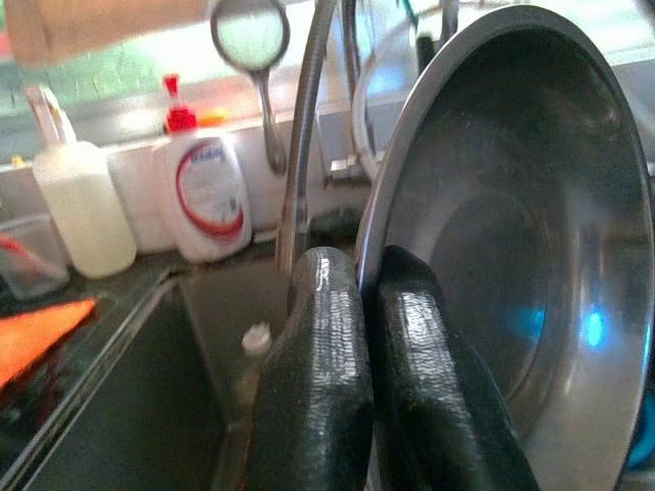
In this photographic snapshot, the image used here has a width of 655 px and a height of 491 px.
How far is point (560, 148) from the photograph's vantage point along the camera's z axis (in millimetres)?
178

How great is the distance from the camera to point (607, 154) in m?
0.179

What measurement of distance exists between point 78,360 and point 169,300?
0.359ft

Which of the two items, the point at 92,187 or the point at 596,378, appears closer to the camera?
the point at 596,378

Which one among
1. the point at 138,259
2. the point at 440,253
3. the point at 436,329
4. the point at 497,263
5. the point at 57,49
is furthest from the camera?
the point at 138,259

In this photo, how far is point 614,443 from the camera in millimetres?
177

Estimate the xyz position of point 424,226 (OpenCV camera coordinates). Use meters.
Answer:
(0.033, -0.006, 0.141)

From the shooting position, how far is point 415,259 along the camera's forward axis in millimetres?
89

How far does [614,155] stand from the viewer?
0.587 ft

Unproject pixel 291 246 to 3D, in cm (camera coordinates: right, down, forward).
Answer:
(-2.5, 0.1, 26.5)

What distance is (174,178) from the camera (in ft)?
1.336

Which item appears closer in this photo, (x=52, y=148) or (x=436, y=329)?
(x=436, y=329)

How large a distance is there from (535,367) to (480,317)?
0.049 m

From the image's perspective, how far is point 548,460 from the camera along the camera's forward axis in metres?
0.176

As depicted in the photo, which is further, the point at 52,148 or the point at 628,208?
the point at 52,148

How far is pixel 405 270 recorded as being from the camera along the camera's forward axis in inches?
3.31

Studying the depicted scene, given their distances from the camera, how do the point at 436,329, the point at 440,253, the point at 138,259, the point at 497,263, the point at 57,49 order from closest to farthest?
the point at 436,329 < the point at 440,253 < the point at 497,263 < the point at 57,49 < the point at 138,259

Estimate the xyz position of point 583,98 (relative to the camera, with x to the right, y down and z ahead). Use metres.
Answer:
(0.104, -0.059, 0.164)

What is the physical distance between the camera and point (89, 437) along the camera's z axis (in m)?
0.264

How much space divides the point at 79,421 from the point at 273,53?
1.229 feet

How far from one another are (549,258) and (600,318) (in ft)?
0.133

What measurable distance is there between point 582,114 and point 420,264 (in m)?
0.134

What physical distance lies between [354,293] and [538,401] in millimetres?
157
